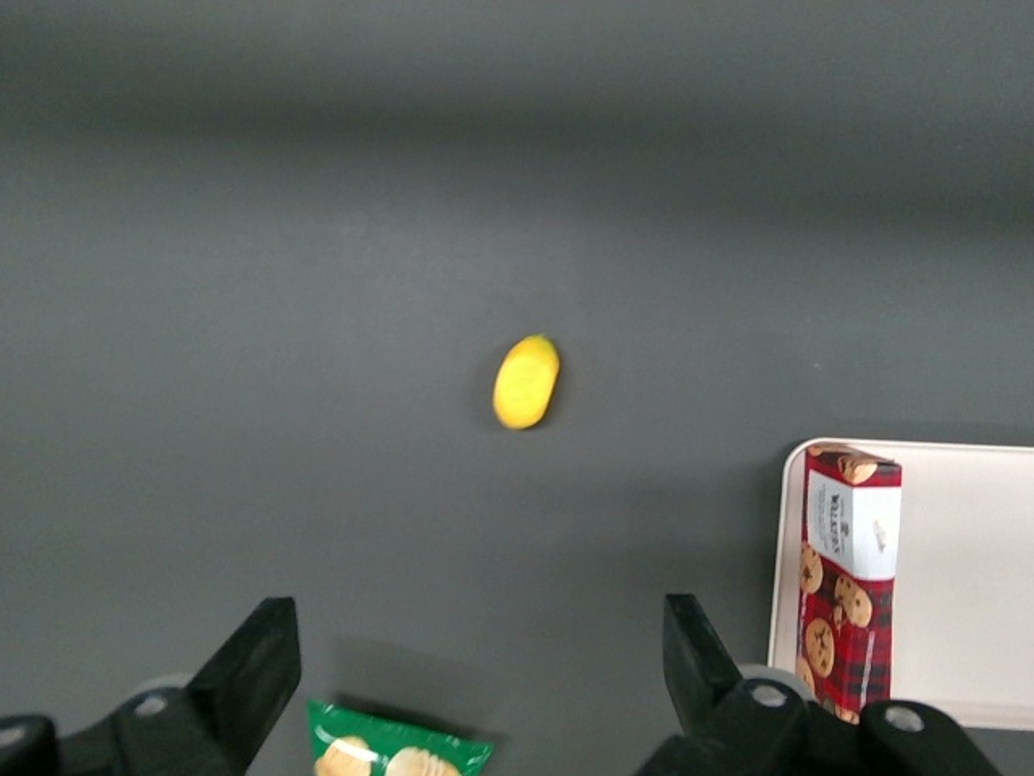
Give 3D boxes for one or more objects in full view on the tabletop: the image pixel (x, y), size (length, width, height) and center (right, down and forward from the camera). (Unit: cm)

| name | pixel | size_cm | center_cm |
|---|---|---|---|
| yellow mango | [527, 375] | [7.9, 4.7, 5.7] | [0.8, -0.6, 54.3] |

